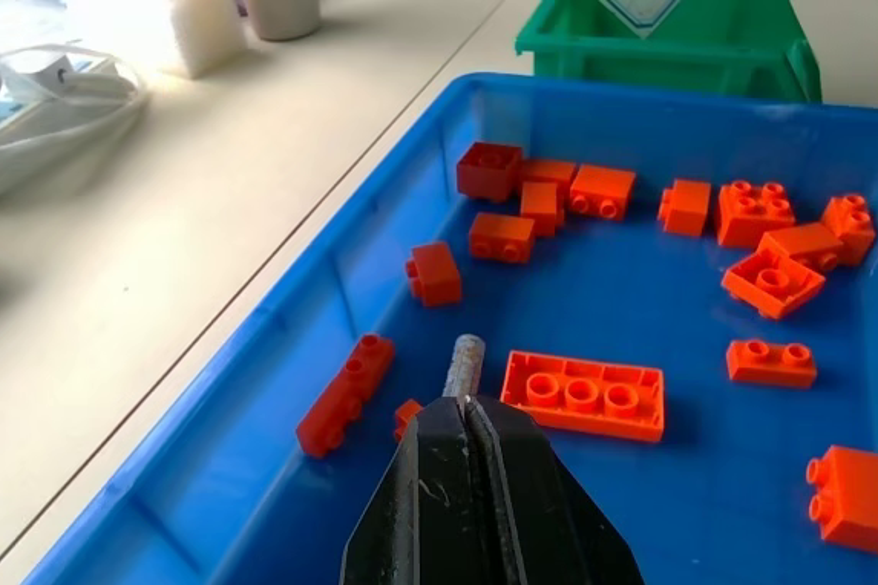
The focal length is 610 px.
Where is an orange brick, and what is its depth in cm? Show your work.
Pixel: (763, 363)
Endpoints: (769, 385), (773, 344)
Apparent span = sqrt((773 - 769)^2 + (385 - 344)^2) = 41 px
Actual span: about 1.7 cm
Distance = focal length * actual span / apparent span = 610 * 1.7 / 41 = 25.3 cm
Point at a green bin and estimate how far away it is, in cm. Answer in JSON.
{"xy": [742, 65], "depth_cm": 29.0}
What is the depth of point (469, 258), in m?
0.303
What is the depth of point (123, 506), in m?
0.161
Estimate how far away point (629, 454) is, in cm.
22.0
